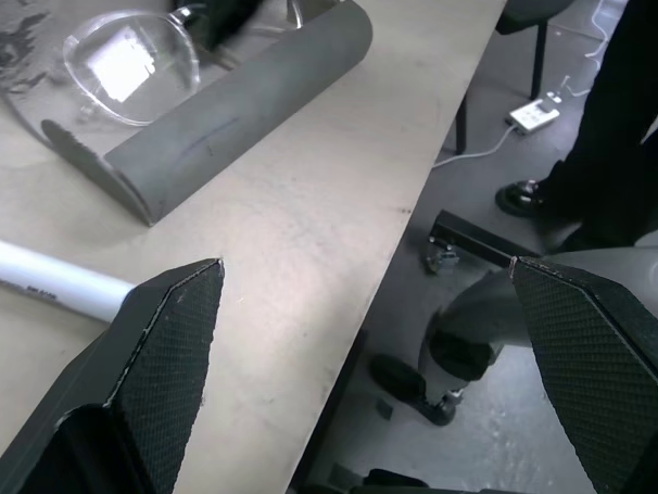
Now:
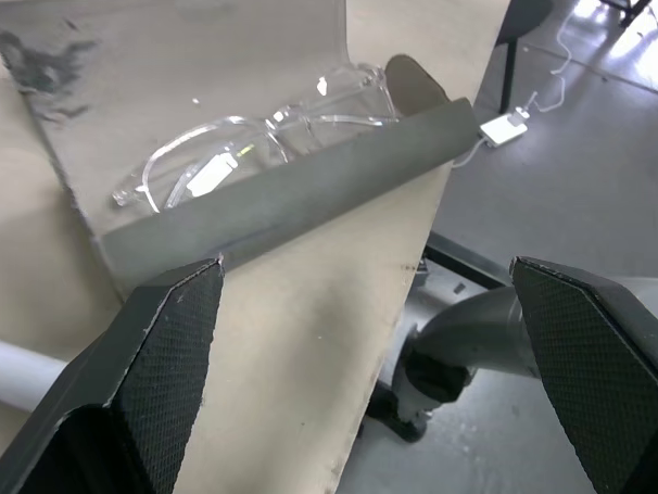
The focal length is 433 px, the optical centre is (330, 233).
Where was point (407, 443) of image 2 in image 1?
[436, 426]
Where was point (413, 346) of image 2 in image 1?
[436, 326]
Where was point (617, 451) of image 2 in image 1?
on the gripper
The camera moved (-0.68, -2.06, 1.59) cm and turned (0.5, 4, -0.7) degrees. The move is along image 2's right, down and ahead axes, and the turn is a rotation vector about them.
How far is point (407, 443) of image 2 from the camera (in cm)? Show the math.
In image 1: (436, 426)
Lens distortion: small
Without the rotation = (436, 426) rotated by (-0.5, -4, 0.7) degrees = (402, 429)
Shift in y = 429 - 443 = -14 px
Pixels from centre = 429 - 233 = 196 px
Depth = (focal length * move down - pixels from centre * move ahead) / shift = (433 * (-2.06) - 196 * 1.59) / (-14) = (-891.98 - 311.64) / (-14) = -1203.62 / (-14) = 86.0 cm
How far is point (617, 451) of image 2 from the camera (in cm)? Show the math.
In image 1: it moves with the camera, so can't triangulate
Depth: about 6.5 cm
